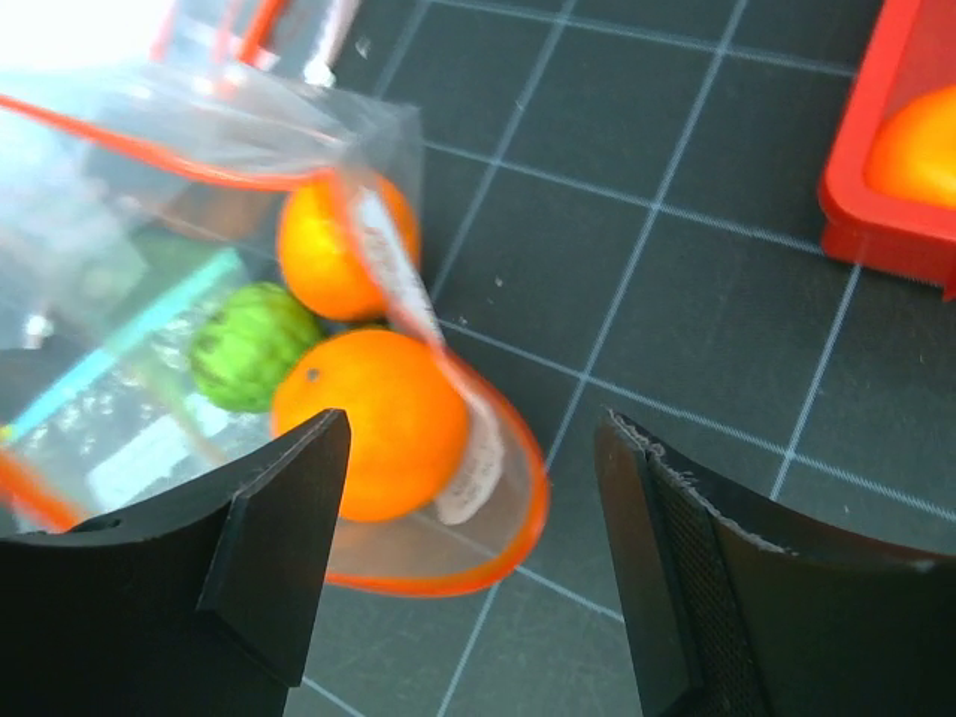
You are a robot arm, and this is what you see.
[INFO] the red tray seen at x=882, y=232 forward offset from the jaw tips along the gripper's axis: 108mm
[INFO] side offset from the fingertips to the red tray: Right by 165mm
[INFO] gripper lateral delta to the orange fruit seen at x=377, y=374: Left by 37mm
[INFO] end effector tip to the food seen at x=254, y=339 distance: 187mm
